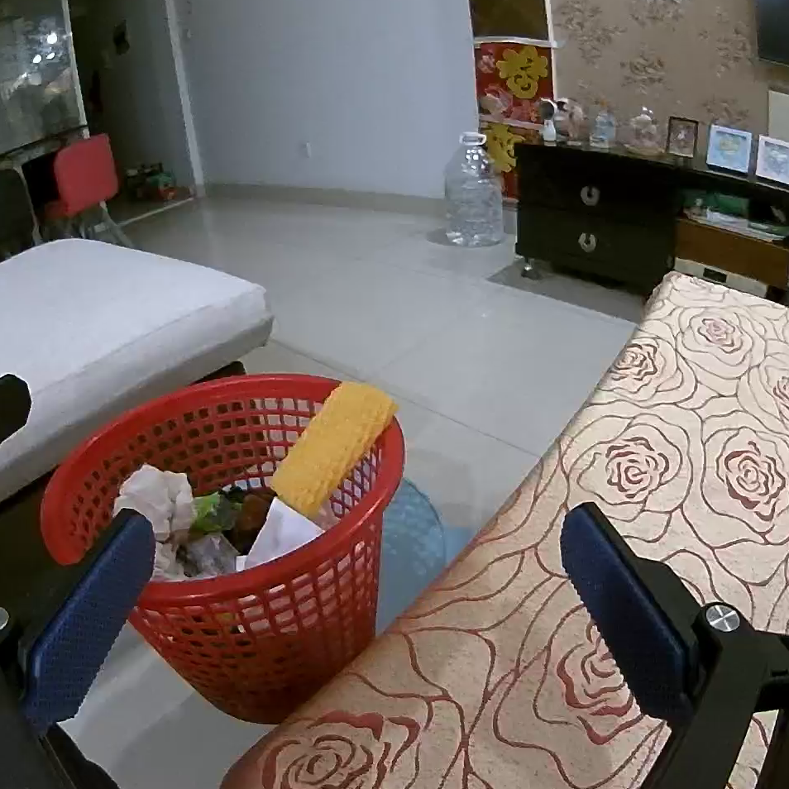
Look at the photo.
(1) If a curtain were drawn across the photo starting from the right edge, would the rose-patterned cloth at (745, 447) be hidden before the centre is?
Solution: Yes
(2) Hooking the rose-patterned cloth at (745, 447) and towing it leftward across the picture would take it which way, away from the centre or toward the centre?
Solution: Toward the centre
